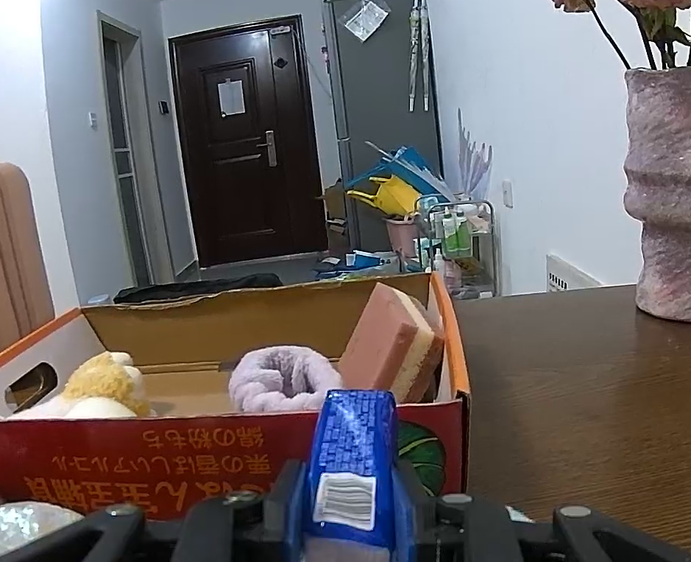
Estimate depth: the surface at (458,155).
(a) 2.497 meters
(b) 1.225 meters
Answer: (a)
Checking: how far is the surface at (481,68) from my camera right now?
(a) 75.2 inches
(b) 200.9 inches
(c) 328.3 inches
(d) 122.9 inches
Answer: (a)
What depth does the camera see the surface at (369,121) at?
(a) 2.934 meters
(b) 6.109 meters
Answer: (a)
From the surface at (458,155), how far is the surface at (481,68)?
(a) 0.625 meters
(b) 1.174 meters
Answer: (a)
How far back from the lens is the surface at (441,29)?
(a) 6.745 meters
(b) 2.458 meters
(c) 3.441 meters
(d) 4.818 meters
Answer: (b)
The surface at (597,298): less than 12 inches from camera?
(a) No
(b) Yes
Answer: (a)
